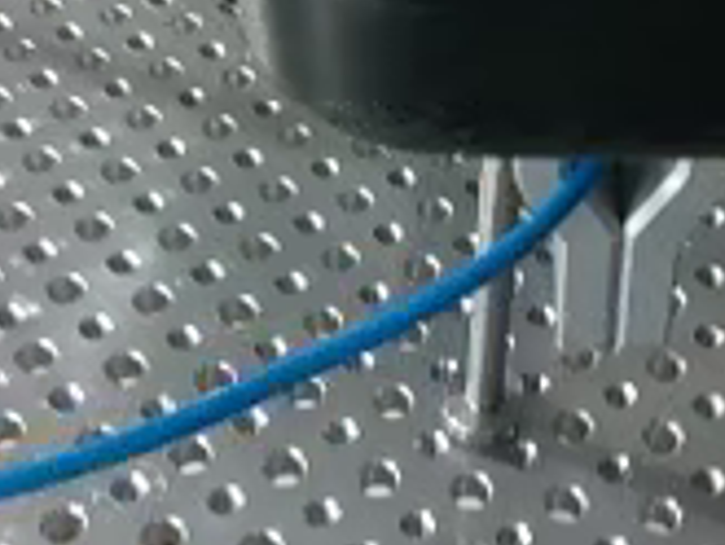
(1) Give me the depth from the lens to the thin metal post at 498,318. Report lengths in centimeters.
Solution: ~26.5 centimeters
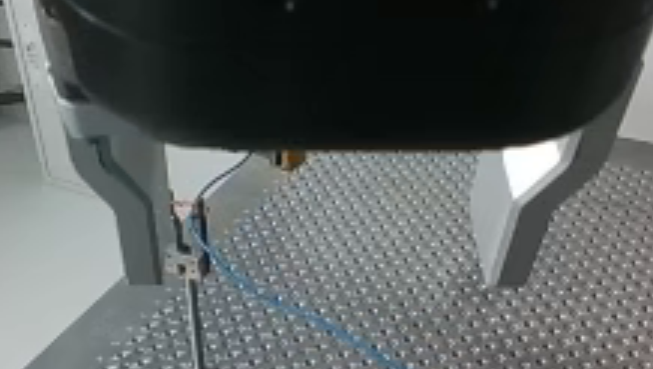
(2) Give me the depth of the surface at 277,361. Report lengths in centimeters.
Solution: ~71.9 centimeters
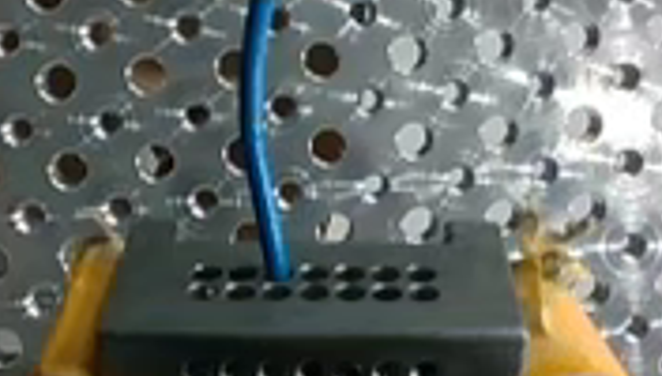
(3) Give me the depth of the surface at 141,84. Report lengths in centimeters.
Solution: ~25.5 centimeters
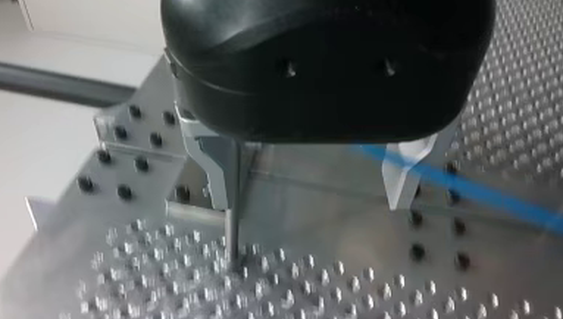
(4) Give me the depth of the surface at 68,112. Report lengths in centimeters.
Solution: ~148.7 centimeters
